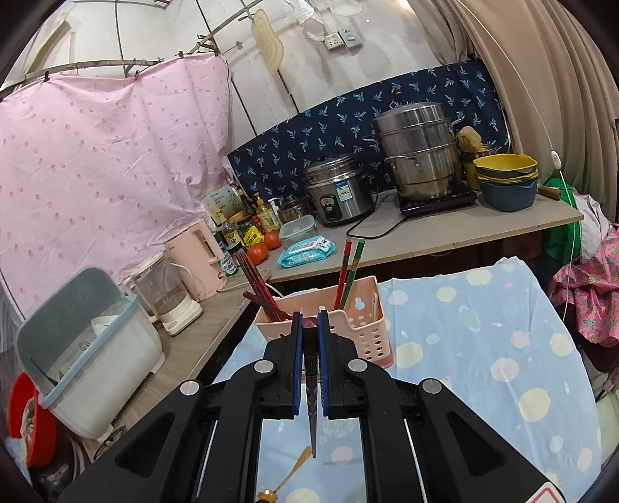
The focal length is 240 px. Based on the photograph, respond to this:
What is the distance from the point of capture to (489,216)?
56.9 cm

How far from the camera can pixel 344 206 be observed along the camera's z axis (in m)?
0.888

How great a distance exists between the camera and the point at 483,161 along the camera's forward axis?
0.617 m

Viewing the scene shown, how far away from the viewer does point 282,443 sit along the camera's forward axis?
28.1 centimetres

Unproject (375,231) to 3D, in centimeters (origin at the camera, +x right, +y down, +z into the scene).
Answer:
(21.5, -9.4, 78.0)

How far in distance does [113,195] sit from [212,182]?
60.2 centimetres

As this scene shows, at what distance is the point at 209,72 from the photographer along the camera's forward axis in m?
0.929

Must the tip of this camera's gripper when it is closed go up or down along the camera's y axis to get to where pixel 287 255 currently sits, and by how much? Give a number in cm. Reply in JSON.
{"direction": "up", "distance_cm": 5.0}

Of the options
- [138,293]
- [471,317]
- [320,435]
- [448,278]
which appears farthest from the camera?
[138,293]

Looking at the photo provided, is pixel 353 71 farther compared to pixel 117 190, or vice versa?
pixel 353 71

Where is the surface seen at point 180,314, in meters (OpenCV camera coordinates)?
(-0.398, 0.168, 0.642)

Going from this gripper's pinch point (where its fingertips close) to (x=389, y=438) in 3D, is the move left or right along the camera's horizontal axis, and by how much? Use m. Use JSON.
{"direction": "right", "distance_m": 0.019}

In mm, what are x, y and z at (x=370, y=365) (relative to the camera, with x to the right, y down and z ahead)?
(21, 37, 77)

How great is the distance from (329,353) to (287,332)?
0.833 ft

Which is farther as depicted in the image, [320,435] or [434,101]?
[434,101]

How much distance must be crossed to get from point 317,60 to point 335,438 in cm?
142.5

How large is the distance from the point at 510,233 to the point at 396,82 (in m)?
0.796

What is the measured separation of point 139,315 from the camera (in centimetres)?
45.1

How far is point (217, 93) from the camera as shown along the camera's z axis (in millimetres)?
1013

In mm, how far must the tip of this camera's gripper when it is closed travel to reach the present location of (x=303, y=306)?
255

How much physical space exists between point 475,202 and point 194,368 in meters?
0.969

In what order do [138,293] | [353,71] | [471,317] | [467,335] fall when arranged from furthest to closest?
[353,71], [138,293], [471,317], [467,335]

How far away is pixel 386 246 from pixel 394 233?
0.257 feet

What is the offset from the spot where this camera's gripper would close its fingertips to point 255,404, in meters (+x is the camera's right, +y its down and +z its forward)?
(-0.018, 0.007, -0.068)

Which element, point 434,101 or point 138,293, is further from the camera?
point 434,101

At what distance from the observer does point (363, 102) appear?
0.889 m

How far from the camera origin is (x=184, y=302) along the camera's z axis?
0.669 metres
